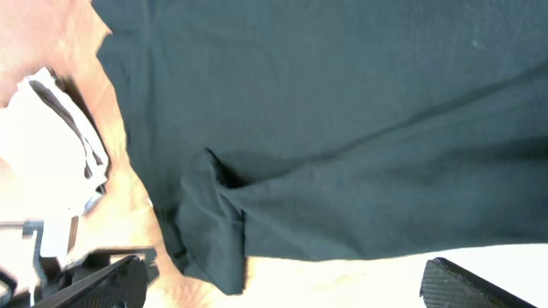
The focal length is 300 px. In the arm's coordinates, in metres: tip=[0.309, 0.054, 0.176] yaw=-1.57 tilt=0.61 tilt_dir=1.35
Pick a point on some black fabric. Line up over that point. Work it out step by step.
Black fabric: at (381, 111)
Where the gripper would land: (413, 151)
Error right in the picture ≈ -0.029 m
Error up in the picture ≈ 0.030 m
Picture right, in the arm's axes = (cos(yaw), sin(yaw)) = (cos(-1.57), sin(-1.57)) = (0.001, -1.000)
Picture up, in the arm's axes = (-sin(yaw), cos(yaw)) = (1.000, 0.001)
Move = error right × picture right + error up × picture up = -0.029 × (0.001, -1.000) + 0.030 × (1.000, 0.001) = (0.030, 0.029) m
New position = tip + move = (0.309, 0.054) + (0.030, 0.029) = (0.339, 0.083) m
Distance to move = √(0.030² + 0.029²) = 0.042 m
Lined up before the move (within 0.02 m)? 0.042 ≥ 0.02, so no
